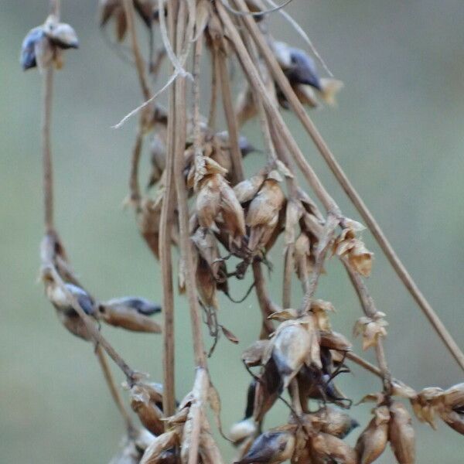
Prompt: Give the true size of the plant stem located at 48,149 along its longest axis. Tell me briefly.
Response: Around 0.5 in long.

